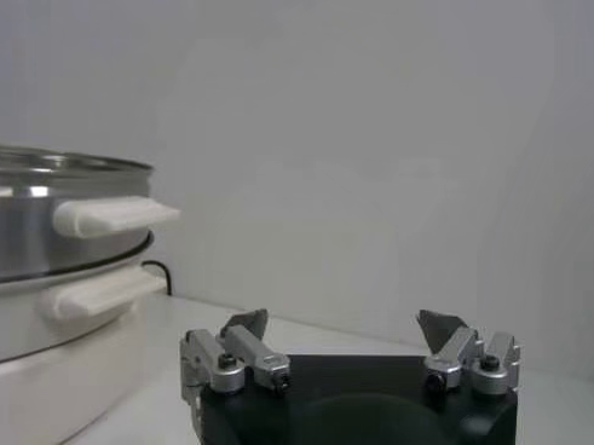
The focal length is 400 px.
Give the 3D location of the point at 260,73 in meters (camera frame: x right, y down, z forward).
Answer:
(-0.051, -0.213, 0.571)

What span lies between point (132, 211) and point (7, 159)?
0.273 metres

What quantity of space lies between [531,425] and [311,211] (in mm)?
369

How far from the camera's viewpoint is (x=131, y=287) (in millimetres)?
329

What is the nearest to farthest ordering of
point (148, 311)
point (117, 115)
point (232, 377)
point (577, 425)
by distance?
1. point (232, 377)
2. point (577, 425)
3. point (148, 311)
4. point (117, 115)

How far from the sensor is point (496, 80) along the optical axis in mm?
476

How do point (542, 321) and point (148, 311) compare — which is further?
point (148, 311)

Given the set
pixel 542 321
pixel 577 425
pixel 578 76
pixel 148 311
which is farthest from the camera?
pixel 148 311

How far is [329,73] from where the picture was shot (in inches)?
21.24

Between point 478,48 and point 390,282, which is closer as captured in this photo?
point 478,48

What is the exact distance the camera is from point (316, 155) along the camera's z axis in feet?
1.844

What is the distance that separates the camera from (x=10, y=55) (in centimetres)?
71.4

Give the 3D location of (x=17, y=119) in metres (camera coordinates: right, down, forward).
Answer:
(-0.486, -0.180, 0.726)

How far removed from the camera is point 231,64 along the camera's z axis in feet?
1.913

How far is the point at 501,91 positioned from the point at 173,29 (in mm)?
474

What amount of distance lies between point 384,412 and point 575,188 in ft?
1.557

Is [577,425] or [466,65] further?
[466,65]

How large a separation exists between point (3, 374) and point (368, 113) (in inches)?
18.14

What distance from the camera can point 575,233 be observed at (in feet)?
1.553

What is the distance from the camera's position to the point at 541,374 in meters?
0.503

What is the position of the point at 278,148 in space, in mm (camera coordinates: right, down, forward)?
(-25, -107, 578)

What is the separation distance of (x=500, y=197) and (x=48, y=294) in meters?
0.490

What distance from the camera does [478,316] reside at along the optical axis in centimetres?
52.4
